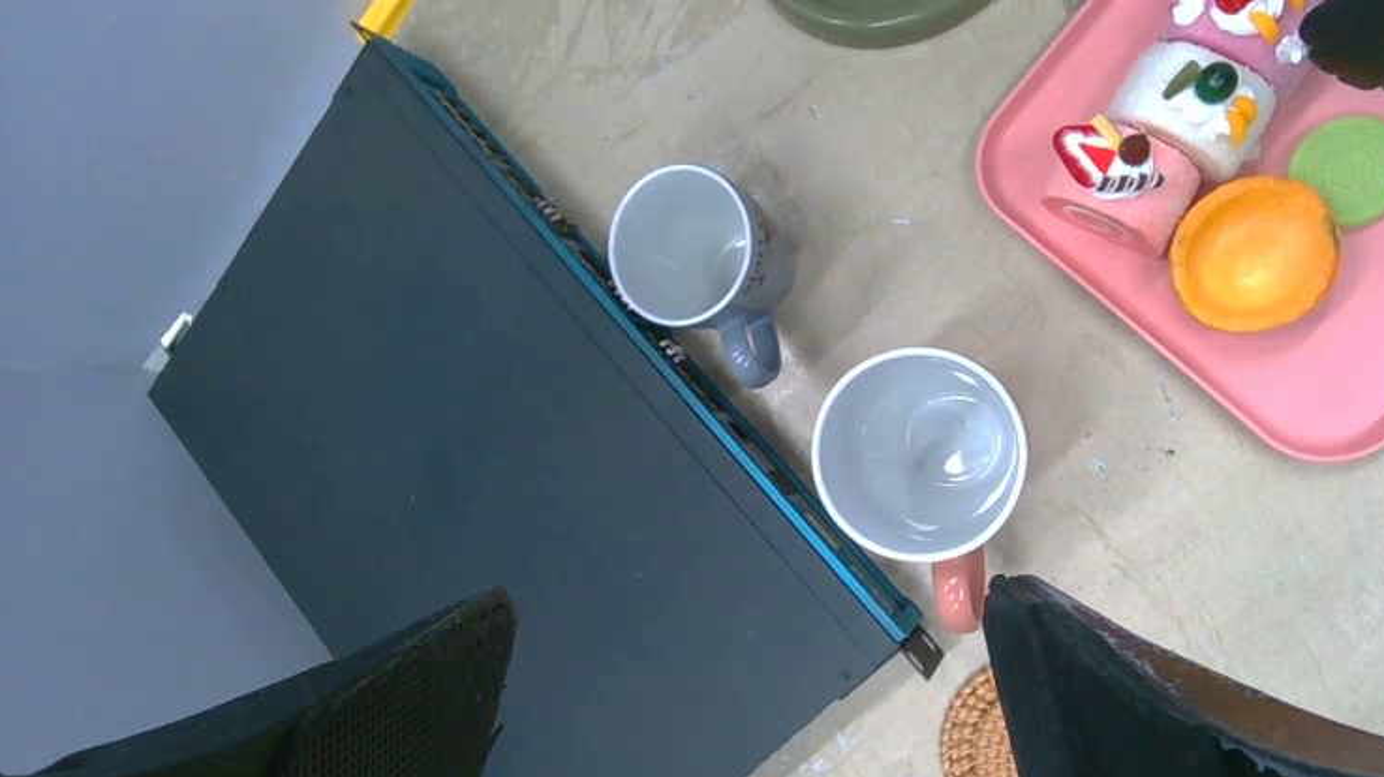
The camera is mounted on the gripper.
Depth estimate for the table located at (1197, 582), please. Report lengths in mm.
367 millimeters or so.
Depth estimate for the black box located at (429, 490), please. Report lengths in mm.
457 millimeters or so.
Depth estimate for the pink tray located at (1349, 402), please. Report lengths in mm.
341 millimeters or so.
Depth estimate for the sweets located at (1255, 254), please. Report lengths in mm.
319 millimeters or so.
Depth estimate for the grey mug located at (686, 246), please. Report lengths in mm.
353 millimeters or so.
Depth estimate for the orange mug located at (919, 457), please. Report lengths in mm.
347 millimeters or so.
